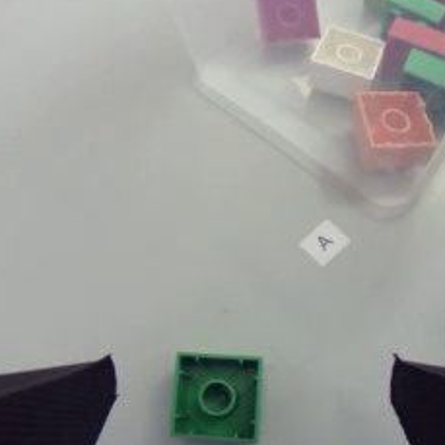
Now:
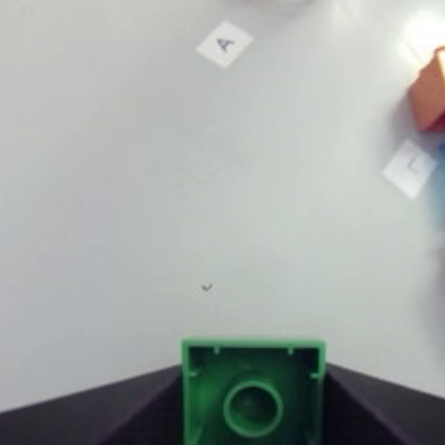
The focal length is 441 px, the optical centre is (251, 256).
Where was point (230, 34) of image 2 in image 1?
[330, 233]
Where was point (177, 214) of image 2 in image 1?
[265, 390]
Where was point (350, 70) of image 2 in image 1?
[427, 280]
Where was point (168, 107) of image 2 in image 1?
[269, 293]
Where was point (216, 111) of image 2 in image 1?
[310, 305]
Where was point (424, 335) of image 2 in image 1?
out of view
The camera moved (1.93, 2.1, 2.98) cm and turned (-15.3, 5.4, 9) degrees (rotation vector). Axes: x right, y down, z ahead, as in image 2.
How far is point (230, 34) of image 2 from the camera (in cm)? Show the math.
In image 1: (330, 233)
Lens distortion: too large to triangulate
Depth ≈ 15.7 cm
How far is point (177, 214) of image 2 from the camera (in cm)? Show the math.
In image 1: (265, 390)
Lens distortion: small
Corrected for the turn = (265, 390) rotated by (15.3, -5.4, -9) degrees = (235, 268)
Shift in x = 235 - 177 = 58 px
Pixels from centre = 235 - 251 = -16 px
Depth = (focal length · move right - pixels from centre · move ahead) / shift = (441 · 1.93 - (-16) · 2.98) / 58 = (851.13 - (-47.68)) / 58 = 898.81 / 58 = 15.5 cm
